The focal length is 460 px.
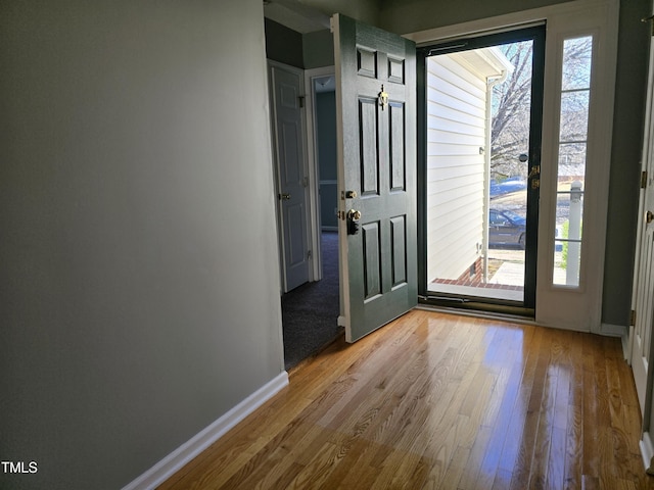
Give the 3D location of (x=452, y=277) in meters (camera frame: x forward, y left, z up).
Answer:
(5.16, -1.41, -0.36)

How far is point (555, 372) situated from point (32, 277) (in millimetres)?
2637

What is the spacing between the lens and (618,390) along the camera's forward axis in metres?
2.41

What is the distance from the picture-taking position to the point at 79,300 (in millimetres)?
1533

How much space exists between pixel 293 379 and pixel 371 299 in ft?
2.83

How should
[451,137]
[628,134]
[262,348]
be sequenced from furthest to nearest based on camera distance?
[451,137] → [628,134] → [262,348]

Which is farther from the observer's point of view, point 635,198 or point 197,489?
point 635,198

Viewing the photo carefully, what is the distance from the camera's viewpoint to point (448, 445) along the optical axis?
2.03 metres

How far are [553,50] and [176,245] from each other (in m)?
2.74

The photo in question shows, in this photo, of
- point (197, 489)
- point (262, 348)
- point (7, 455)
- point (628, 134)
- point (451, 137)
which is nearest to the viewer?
point (7, 455)

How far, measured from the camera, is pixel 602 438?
2021 millimetres

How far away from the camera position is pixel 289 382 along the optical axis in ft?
8.75

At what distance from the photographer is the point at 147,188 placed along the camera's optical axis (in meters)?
1.76

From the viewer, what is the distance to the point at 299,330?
344 cm

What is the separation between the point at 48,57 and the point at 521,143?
19.2 ft

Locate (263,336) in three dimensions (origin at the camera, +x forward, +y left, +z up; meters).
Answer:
(2.45, 0.34, -0.49)

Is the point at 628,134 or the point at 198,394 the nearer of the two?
the point at 198,394

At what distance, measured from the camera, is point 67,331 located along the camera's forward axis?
1.51 metres

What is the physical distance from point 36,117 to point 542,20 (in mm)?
3085

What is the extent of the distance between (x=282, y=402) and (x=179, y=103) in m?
1.58

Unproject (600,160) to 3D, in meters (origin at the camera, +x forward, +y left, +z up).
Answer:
(2.99, -1.79, 0.55)

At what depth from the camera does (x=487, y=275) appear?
6.57 metres
